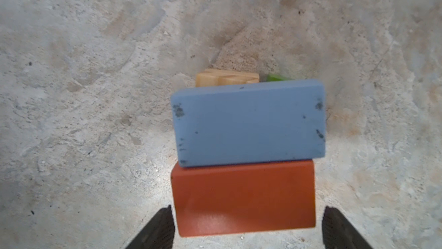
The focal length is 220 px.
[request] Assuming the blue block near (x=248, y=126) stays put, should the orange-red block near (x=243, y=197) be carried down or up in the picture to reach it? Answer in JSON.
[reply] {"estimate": "up"}
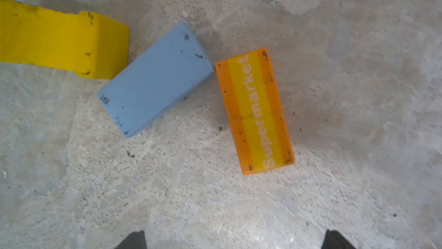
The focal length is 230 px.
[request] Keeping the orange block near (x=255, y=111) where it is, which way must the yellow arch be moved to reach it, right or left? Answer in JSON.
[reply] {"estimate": "right"}
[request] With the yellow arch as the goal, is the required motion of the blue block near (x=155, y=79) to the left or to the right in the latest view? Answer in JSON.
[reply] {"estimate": "left"}
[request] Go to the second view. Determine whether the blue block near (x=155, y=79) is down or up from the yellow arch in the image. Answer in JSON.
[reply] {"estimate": "down"}
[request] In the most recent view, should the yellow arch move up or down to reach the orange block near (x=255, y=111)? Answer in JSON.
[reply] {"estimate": "down"}
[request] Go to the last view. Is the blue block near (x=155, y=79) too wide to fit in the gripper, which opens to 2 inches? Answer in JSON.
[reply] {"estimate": false}
